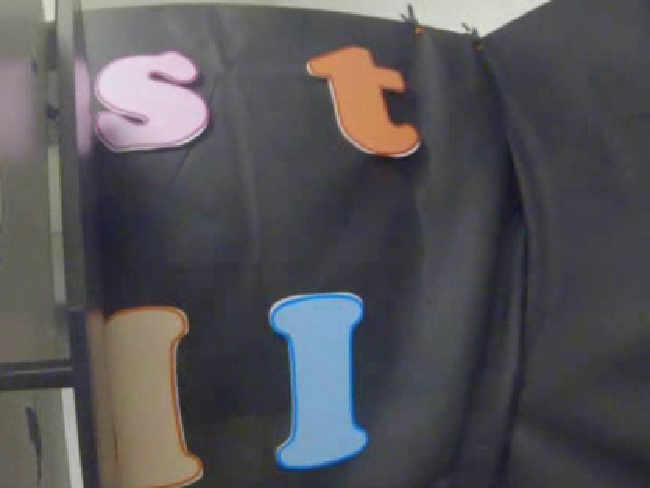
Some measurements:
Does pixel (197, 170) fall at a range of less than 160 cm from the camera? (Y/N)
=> Y
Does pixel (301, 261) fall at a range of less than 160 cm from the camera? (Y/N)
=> Y
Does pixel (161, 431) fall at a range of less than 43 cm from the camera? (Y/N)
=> N
